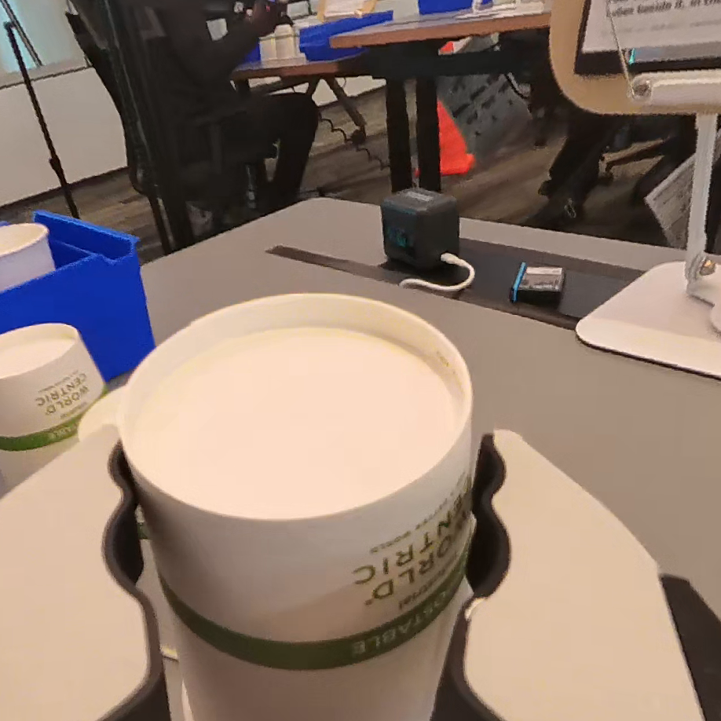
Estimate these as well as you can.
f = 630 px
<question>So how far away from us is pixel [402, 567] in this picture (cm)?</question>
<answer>About 10.2 centimeters.</answer>
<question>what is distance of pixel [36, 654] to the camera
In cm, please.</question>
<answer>I'd say 6.6 centimeters.</answer>
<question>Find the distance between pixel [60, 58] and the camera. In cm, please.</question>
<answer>About 494.5 centimeters from the camera.</answer>
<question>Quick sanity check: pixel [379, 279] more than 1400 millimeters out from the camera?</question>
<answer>no</answer>
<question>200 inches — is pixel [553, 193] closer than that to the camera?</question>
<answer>yes</answer>
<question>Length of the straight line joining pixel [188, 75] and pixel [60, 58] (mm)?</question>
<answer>Close to 3155 millimeters.</answer>
